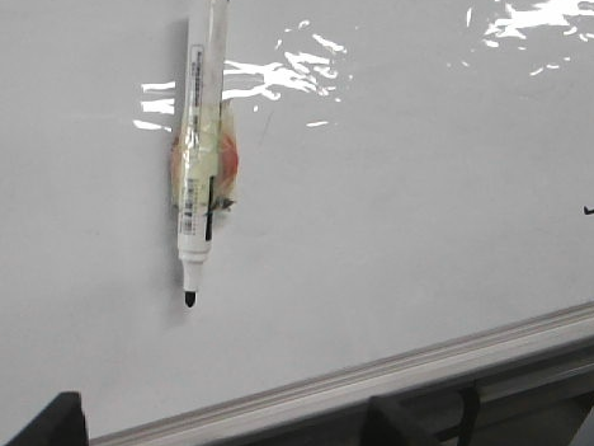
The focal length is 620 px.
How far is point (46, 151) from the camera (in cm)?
26.5
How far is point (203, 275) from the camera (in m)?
0.29
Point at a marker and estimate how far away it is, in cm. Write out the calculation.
Location: (204, 170)
Endpoints: (179, 142), (217, 144)
Apparent size = √((217 − 179)² + (144 − 142)²) = 38 px
True size ≈ 1.6 cm
Distance = focal length × true size / apparent size = 620 × 1.6 / 38 = 26.1 cm
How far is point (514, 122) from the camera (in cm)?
30.0
